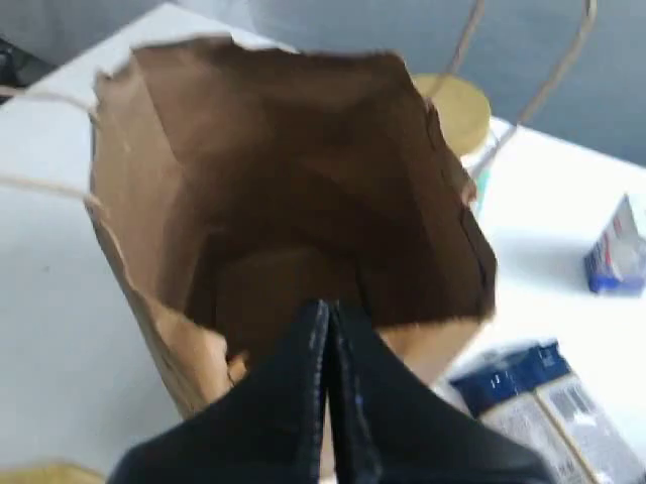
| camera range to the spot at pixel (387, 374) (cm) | 8 |
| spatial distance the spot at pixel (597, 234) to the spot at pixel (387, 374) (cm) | 49 |
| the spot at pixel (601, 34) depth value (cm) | 71 |
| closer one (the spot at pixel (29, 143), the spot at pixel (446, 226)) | spot at pixel (446, 226) |
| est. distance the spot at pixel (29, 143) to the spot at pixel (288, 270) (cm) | 42 |
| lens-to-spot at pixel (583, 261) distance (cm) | 48 |
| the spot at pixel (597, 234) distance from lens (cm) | 50 |
